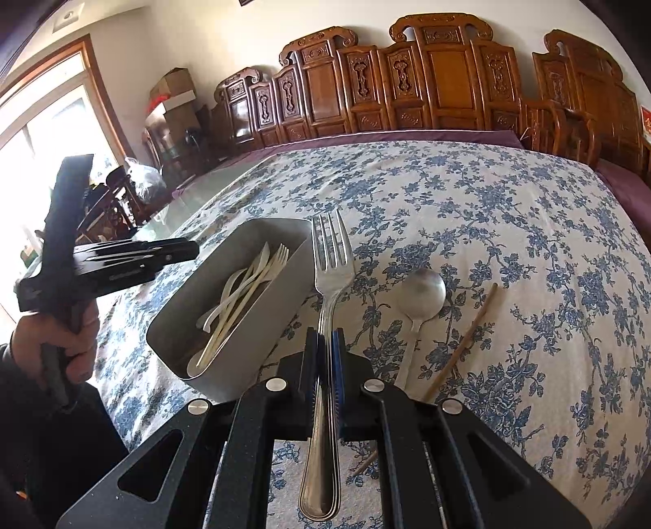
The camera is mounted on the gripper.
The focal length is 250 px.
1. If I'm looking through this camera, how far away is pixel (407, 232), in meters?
Approximately 0.299 m.
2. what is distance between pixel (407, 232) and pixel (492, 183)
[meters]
Somewhere around 0.208 m.
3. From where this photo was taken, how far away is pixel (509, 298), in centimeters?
I'd estimate 19.0 cm.
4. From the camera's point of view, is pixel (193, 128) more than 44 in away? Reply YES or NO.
YES.
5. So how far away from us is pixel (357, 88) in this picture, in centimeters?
Around 104.6 cm.
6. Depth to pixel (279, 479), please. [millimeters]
139 mm from the camera.
